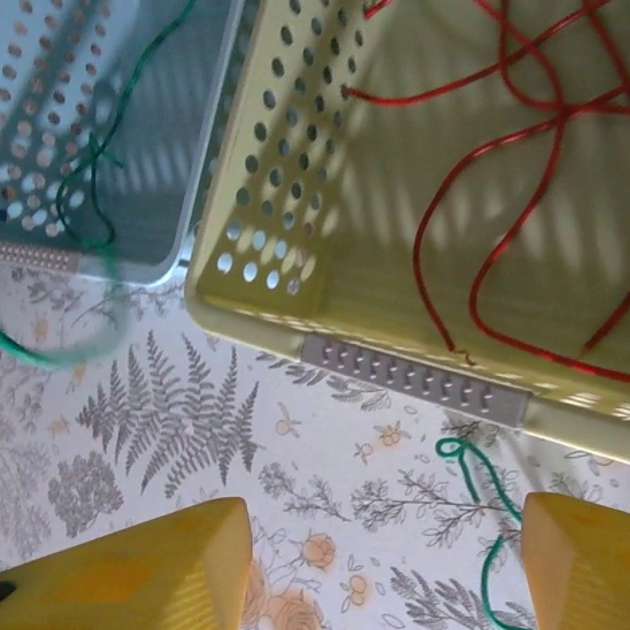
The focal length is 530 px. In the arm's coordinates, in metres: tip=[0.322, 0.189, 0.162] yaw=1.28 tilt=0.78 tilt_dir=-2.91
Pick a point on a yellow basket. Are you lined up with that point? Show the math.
Yellow basket: at (327, 182)
Spot straight below the gripper: (538, 468)
Error right in the image ≈ -0.094 m
Error up in the image ≈ 0.147 m
Image right, in the arm's axes = (cos(yaw), sin(yaw)) = (cos(1.28), sin(1.28)) = (0.287, 0.958)
Image up, in the arm's axes = (-sin(yaw), cos(yaw)) = (-0.958, 0.287)
Move = error right × image right + error up × image up = -0.094 × (0.287, 0.958) + 0.147 × (-0.958, 0.287) = (-0.168, -0.048) m
Goal = tip + move = (0.322, 0.189) + (-0.168, -0.048) = (0.154, 0.141) m
Distance to move = √((-0.168)² + (-0.048)²) = 0.175 m
Lined up (within 0.02 m)? 0.175 ≥ 0.02, so no
